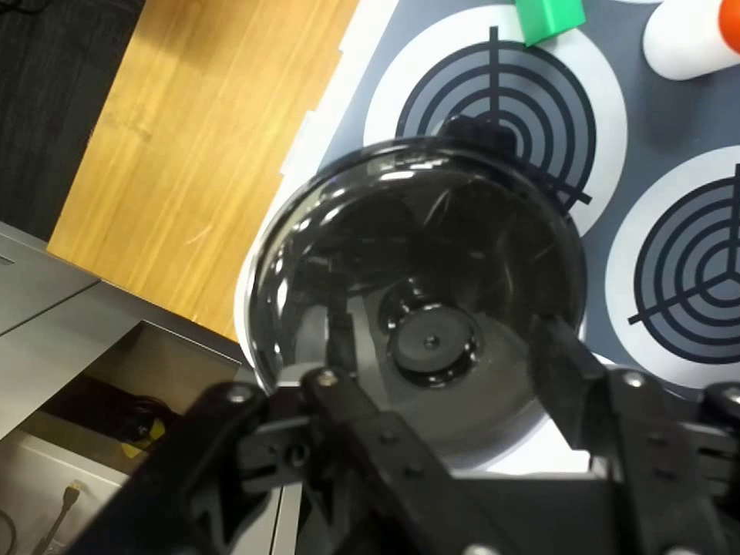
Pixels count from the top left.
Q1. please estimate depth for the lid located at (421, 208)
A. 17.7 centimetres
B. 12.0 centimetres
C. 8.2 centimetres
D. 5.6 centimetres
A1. A

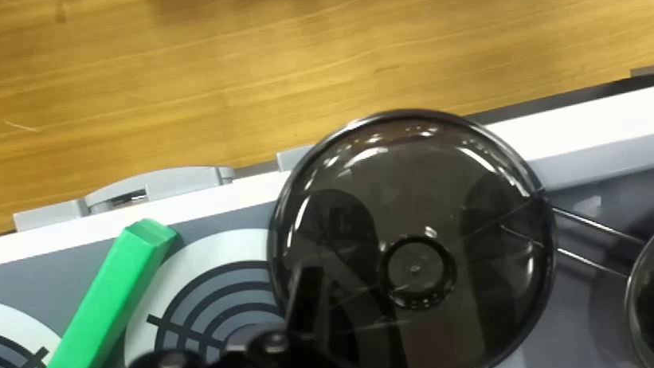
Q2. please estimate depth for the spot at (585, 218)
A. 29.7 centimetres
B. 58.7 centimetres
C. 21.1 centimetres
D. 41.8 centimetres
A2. A

